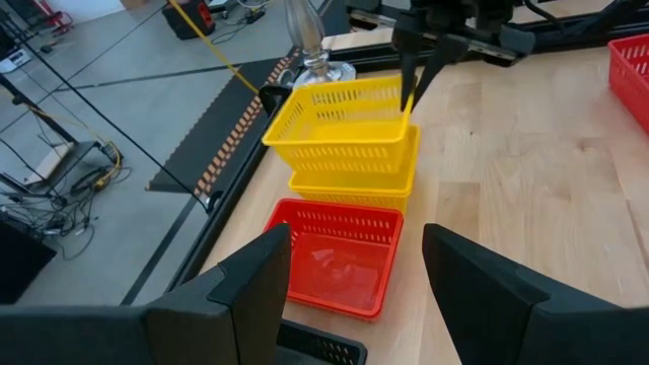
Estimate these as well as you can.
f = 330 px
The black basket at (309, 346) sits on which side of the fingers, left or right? Should be left.
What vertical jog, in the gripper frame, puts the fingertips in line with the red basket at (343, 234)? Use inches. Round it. It's 5in down in the gripper's frame.
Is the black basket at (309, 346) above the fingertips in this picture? No.
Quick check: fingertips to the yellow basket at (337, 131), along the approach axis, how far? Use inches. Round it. I'd say 14in.
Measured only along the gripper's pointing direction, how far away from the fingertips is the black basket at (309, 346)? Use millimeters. Something like 139mm.
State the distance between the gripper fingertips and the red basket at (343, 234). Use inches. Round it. Distance is 11in.
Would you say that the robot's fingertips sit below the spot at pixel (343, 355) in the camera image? No.
